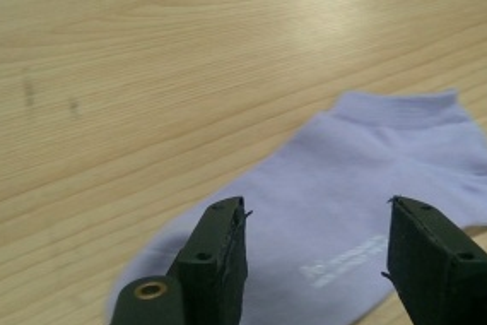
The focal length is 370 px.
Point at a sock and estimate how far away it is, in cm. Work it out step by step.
Position in the image: (387, 146)
Edges: (258, 165), (361, 314)
Apparent size = sqrt((361 - 258)^2 + (314 - 165)^2) = 181 px
True size: about 8.0 cm
Distance = focal length * true size / apparent size = 370 * 8.0 / 181 = 16.4 cm
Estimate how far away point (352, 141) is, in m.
0.174
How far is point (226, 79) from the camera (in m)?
0.204
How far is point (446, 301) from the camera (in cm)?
7.2
